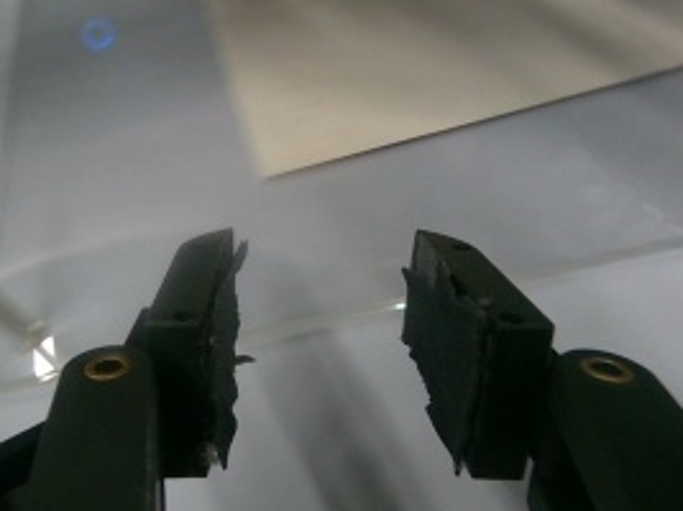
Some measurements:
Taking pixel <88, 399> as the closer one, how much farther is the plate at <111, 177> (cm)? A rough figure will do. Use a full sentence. With pixel <88, 399> set to zero depth, the plate at <111, 177> sits at 12cm.
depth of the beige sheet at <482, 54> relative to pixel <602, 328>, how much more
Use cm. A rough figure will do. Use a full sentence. The front-to-back separation from pixel <602, 328> back to the beige sheet at <482, 54> is 6cm.
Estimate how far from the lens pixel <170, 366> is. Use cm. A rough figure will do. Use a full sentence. The camera is separated from pixel <170, 366> by 7cm.
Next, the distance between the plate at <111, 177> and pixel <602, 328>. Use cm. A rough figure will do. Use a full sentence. The distance separating the plate at <111, 177> and pixel <602, 328> is roughly 15cm.
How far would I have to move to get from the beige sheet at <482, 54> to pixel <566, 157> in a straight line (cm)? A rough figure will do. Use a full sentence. The beige sheet at <482, 54> and pixel <566, 157> sit about 5cm from each other.
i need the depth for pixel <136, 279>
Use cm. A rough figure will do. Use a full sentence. The photo places pixel <136, 279> at a depth of 16cm.
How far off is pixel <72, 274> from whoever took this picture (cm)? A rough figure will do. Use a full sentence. The camera is separated from pixel <72, 274> by 16cm.
